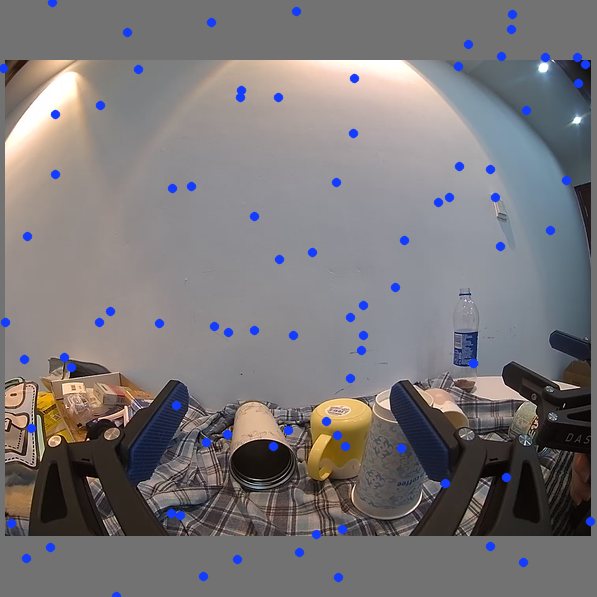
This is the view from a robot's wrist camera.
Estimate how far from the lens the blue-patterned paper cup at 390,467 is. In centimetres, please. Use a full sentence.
The range from the camera to the blue-patterned paper cup at 390,467 is 16.1 centimetres.
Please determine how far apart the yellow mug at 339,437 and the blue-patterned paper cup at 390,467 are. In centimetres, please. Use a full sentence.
The actual distance between the yellow mug at 339,437 and the blue-patterned paper cup at 390,467 is close to 9.6 centimetres.
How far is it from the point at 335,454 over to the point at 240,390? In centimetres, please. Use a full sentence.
The distance from the point at 335,454 to the point at 240,390 is 27.9 centimetres.
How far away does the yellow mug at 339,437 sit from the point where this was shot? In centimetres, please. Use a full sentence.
In this image, the depth of the yellow mug at 339,437 is roughly 25.0 centimetres.
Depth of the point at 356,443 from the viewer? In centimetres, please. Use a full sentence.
Seen from the camera, the point at 356,443 lies at a depth of 25.0 centimetres.
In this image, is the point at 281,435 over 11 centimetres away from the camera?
yes
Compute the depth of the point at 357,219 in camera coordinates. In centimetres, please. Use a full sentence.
The camera sees the point at 357,219 at a depth of 52.7 centimetres.
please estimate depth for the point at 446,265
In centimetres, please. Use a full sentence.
From where the picture was taken, the point at 446,265 is about 57.5 centimetres away.
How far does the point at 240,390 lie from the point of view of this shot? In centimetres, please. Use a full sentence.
The point at 240,390 appears at a camera distance of 47.2 centimetres.
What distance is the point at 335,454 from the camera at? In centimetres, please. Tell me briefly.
The point at 335,454 sits 25.0 centimetres from the camera.
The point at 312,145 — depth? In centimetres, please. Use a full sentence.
The range from the camera to the point at 312,145 is 51.3 centimetres.
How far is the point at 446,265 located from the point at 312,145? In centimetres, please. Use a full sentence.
The point at 312,145 lies at a distance from the point at 446,265 of about 47.1 centimetres.
